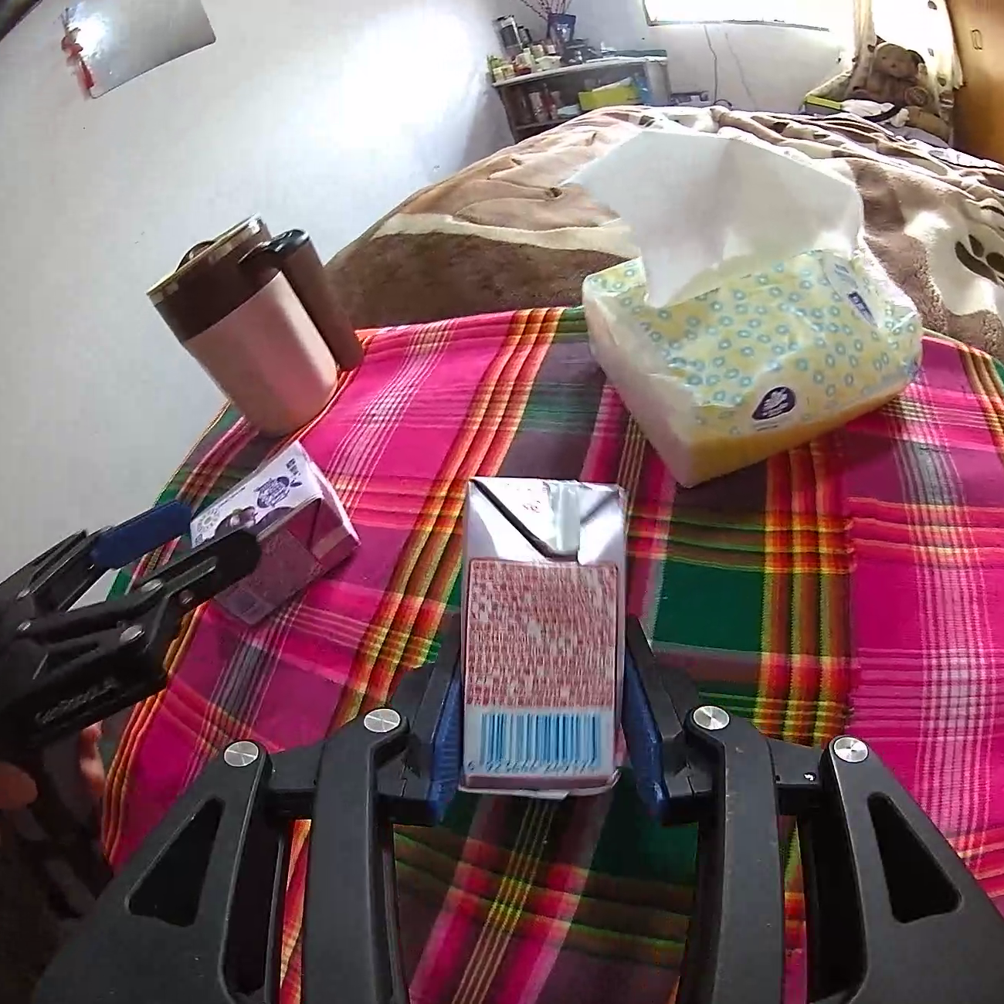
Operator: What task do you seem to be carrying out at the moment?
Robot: Two grippers seem to be handling small drink cartons on a cloth-covered table.
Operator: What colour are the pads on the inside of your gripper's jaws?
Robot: Dark blue
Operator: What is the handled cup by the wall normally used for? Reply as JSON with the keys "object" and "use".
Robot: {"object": "handled cup", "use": "holding drinks"}
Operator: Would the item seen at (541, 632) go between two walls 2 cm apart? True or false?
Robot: False
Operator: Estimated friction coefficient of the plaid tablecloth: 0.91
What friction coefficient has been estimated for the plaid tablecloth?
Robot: The plaid tablecloth's estimated friction coefficient is 0.91.
